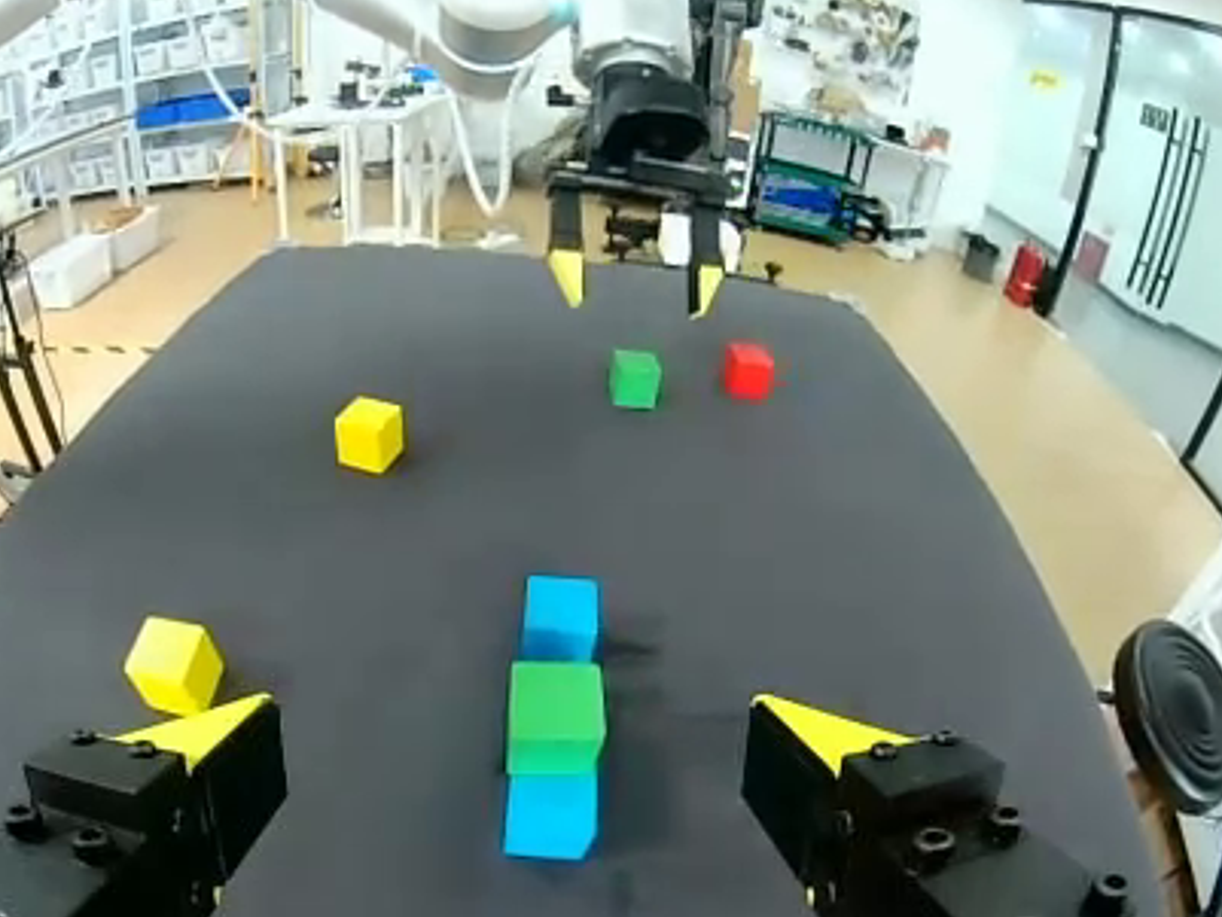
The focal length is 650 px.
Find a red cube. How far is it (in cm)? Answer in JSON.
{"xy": [745, 367], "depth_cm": 46.2}
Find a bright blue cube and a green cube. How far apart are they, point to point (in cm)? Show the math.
Bright blue cube: pixel (562, 607), depth ≈ 26.8 cm
Green cube: pixel (556, 723), depth ≈ 19.3 cm
Offset across the image ≈ 2.3 cm
Depth offset = 26.8 - 19.3 = 7.5 cm
Total distance = √(offset across the image² + depth offset²) = √(2.3² + 7.5²) = 7.8 cm
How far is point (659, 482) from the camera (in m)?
0.386
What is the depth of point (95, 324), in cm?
214.8
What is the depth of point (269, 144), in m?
3.546
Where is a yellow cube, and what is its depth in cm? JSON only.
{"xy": [175, 662], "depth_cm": 22.4}
